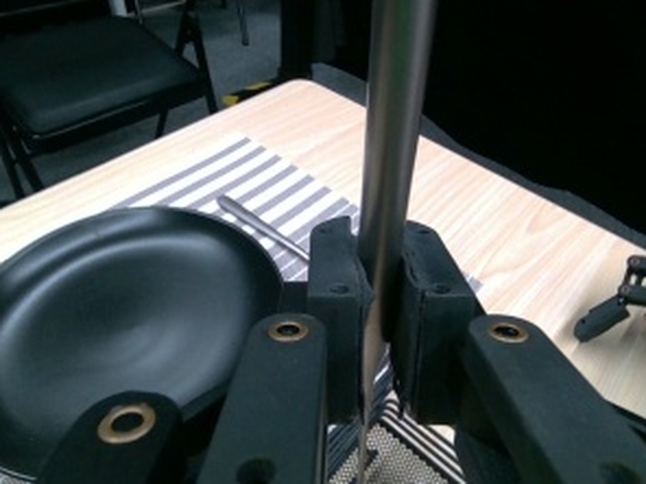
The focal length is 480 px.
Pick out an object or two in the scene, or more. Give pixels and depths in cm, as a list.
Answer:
- upright knife (389, 138): 7.5 cm

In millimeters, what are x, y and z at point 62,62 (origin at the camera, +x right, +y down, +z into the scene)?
(-562, -389, 1020)

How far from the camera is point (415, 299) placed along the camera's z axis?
0.266 feet

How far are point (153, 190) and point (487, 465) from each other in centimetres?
41.9

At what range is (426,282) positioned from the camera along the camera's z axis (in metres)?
0.082

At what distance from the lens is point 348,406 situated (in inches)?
3.29

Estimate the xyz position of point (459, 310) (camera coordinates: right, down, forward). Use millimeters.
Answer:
(23, 11, 79)

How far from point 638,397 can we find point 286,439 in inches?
13.98

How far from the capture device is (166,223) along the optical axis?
14.88 inches

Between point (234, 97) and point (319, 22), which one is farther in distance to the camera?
point (234, 97)

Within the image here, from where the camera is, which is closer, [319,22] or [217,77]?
[319,22]

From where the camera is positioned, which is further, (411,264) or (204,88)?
(204,88)

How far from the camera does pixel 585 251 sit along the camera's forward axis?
411 millimetres

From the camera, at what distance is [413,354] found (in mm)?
83

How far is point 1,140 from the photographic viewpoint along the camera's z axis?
41.38 inches

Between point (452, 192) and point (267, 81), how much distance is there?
4.875 feet

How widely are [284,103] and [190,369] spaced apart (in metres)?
0.353

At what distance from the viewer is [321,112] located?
1.801 ft
